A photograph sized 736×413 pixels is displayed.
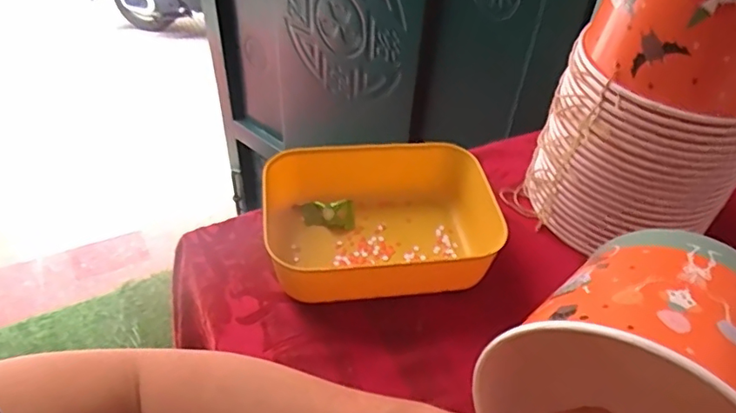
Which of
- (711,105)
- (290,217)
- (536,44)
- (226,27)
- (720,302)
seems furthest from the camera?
(226,27)

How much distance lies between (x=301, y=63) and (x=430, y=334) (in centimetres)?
77.5

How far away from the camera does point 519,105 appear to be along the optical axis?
70.6 centimetres

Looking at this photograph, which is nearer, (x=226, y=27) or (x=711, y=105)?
(x=711, y=105)

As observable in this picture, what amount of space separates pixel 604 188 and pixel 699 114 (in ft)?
0.302

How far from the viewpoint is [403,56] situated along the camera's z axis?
0.822m

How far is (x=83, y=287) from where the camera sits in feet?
5.113

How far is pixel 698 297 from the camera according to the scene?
282 millimetres

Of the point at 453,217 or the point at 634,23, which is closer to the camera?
the point at 634,23

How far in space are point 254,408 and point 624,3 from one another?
376 mm

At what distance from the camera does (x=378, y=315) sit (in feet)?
1.427

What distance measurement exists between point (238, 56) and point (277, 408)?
1.002 m

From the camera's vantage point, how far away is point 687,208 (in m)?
0.457

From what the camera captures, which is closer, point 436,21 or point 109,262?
point 436,21

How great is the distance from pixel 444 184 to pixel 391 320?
0.160 meters

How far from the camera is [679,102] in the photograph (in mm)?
387

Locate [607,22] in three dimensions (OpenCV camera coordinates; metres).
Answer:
(0.186, -0.143, 0.423)

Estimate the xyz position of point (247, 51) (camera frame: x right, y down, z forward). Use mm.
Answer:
(-249, -319, 1138)

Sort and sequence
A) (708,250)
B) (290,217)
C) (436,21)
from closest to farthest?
(708,250) < (290,217) < (436,21)

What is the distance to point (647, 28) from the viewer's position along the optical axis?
37.6 cm

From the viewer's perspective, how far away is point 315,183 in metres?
0.515

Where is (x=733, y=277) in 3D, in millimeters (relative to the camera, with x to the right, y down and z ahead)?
(208, 41, 305)
